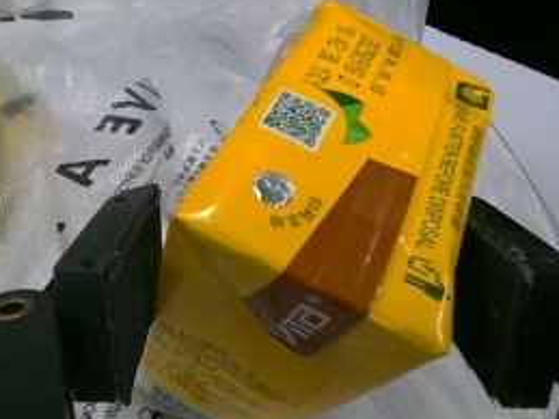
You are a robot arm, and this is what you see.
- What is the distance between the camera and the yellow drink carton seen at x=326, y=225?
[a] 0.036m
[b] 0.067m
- [b] 0.067m
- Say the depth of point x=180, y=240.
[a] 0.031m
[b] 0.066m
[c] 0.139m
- [b] 0.066m
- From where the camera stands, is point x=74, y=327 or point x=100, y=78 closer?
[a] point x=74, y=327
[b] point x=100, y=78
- [a] point x=74, y=327
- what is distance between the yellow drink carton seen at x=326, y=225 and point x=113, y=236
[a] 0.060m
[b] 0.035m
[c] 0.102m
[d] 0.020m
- [b] 0.035m
